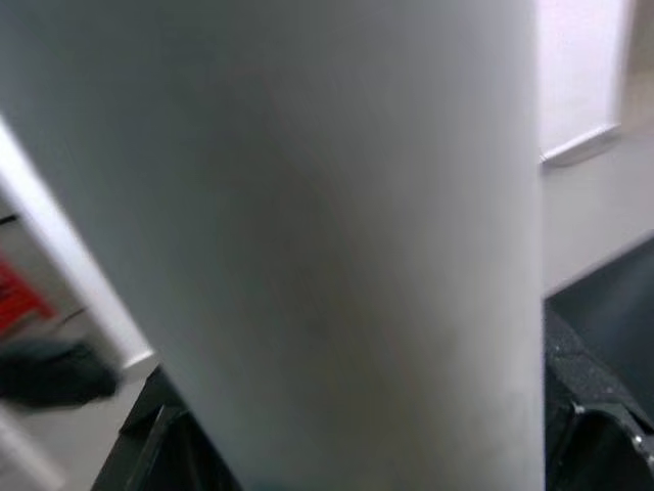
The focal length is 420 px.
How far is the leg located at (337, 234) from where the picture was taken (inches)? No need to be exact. 2 in
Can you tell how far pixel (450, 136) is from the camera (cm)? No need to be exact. 4 cm
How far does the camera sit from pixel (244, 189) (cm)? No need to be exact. 4 cm
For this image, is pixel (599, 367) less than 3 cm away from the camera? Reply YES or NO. NO
